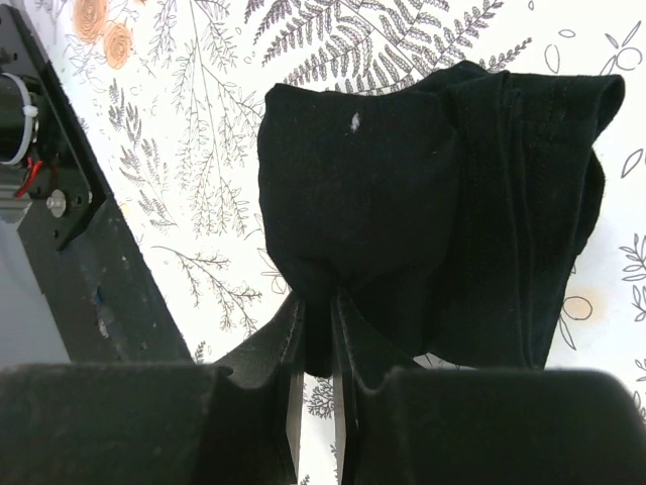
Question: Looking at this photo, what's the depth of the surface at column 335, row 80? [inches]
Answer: 6.8 inches.

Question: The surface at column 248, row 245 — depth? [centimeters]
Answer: 20.1 centimeters.

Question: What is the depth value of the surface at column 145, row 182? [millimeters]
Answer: 240 millimeters.

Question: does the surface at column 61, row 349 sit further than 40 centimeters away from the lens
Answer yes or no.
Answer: No.

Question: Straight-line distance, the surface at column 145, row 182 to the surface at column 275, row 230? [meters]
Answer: 0.146 meters.

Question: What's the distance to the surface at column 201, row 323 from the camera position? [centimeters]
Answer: 22.2 centimeters.

